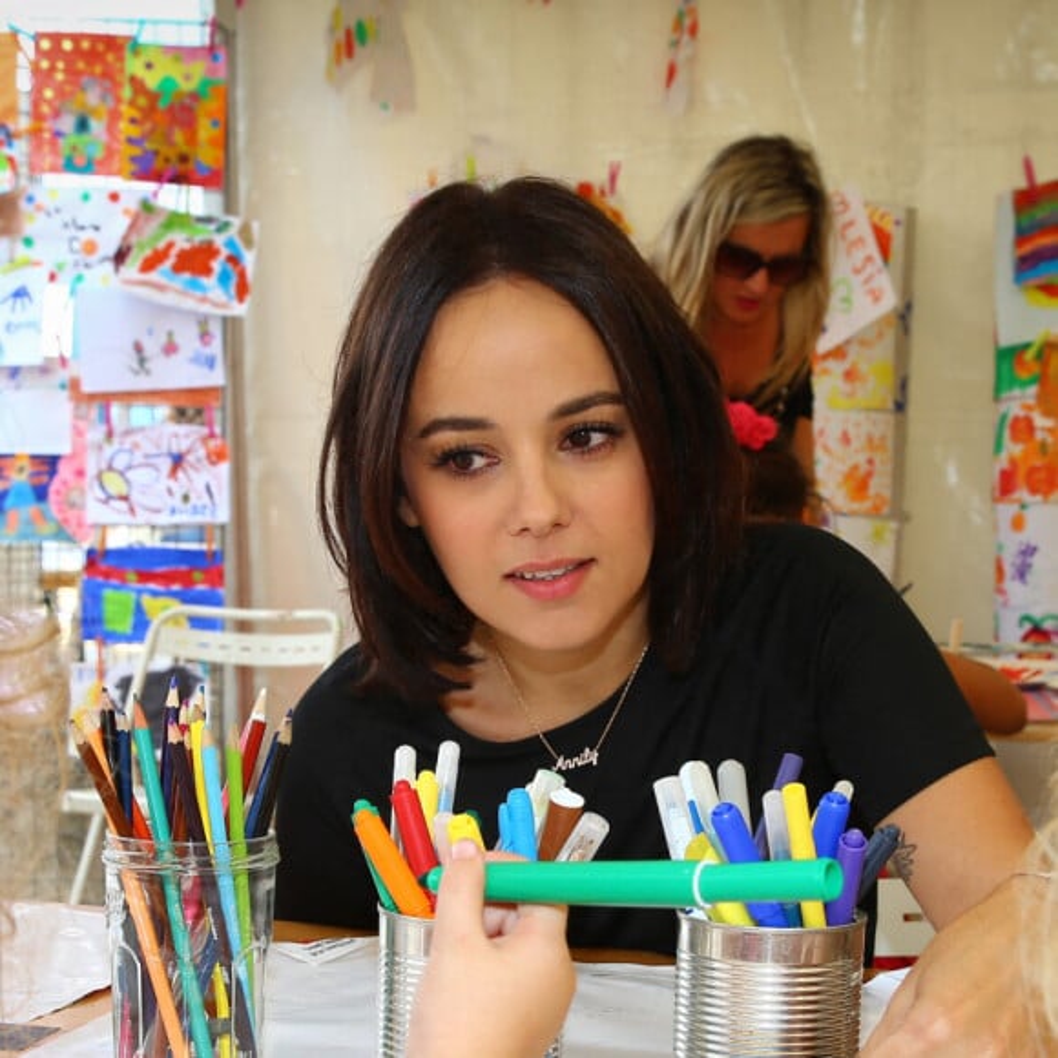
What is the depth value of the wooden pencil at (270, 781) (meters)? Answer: 0.916 meters.
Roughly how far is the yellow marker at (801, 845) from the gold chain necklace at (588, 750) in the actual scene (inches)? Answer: 18.2 inches.
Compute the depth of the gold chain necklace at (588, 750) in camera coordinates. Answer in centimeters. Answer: 130.4 centimeters.
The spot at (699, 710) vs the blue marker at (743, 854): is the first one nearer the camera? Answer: Nope.
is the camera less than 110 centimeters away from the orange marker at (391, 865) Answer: Yep.
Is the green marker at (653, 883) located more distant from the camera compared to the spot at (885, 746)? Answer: Nope.
